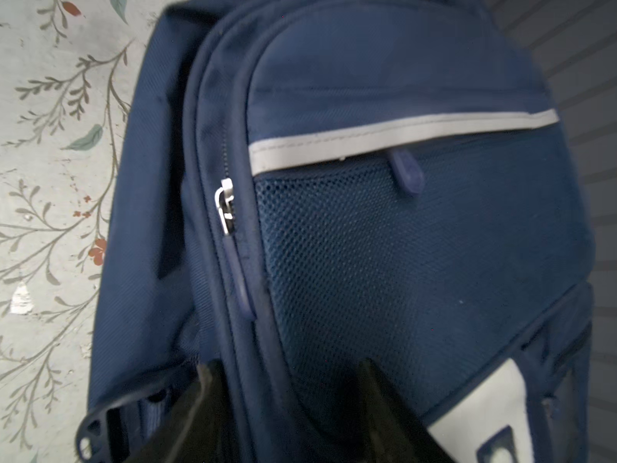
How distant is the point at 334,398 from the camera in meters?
0.09

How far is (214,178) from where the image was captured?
8.3 centimetres

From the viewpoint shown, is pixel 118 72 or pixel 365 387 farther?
pixel 118 72

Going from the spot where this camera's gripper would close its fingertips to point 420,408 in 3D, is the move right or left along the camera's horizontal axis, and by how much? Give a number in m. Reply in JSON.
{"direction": "right", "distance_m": 0.049}

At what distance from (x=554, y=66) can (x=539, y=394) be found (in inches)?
19.67

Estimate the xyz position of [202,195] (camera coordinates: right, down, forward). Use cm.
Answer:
(-3.5, -1.1, 8.3)

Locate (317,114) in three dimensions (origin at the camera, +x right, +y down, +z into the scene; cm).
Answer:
(0.3, -3.8, 9.0)

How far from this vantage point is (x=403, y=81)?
118mm

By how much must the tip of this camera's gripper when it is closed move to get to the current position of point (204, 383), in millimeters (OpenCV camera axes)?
(-23, -8, -22)

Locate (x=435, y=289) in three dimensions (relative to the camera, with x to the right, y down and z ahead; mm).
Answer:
(54, 23, 115)

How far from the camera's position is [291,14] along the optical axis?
0.09 meters

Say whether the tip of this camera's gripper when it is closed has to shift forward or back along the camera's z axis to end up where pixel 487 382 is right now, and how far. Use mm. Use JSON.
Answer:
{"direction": "forward", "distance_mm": 28}

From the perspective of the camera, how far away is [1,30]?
0.15 meters

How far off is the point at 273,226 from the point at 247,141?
0.03 metres

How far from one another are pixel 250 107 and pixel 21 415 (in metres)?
0.19

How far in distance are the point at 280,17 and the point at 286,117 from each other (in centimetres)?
4.0

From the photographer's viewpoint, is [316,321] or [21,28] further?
[21,28]

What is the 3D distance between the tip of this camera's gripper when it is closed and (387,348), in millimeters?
37

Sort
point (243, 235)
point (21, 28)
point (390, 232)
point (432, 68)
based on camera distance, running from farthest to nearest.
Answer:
point (21, 28)
point (432, 68)
point (390, 232)
point (243, 235)

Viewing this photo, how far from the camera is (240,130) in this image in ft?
0.26

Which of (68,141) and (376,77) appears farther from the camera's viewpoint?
(68,141)

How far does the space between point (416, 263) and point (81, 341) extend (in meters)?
0.19

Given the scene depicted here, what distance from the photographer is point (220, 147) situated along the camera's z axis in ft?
0.28

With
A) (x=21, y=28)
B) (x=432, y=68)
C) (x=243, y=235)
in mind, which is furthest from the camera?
(x=21, y=28)

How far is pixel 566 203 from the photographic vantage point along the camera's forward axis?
188mm

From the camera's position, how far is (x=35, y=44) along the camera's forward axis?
0.16 meters
